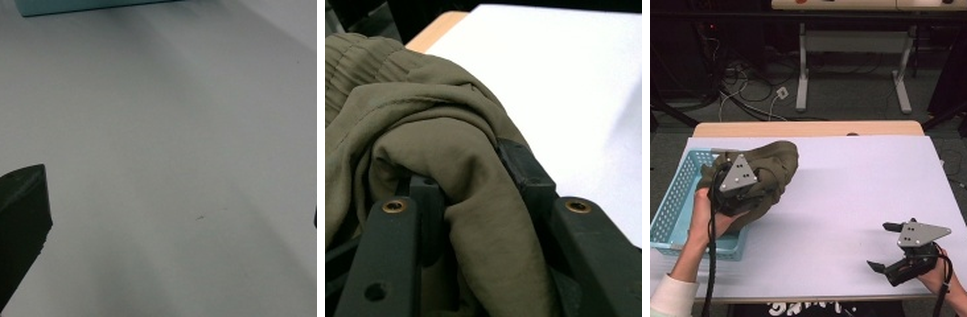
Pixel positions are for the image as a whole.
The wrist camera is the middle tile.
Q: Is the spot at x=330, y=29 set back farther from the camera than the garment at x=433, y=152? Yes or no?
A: yes
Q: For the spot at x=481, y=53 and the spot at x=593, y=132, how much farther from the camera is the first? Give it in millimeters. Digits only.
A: 136
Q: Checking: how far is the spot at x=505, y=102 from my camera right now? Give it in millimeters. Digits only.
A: 408
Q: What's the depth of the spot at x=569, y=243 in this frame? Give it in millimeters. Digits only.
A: 68
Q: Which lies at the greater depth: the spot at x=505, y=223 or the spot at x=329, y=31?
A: spot at x=329, y=31
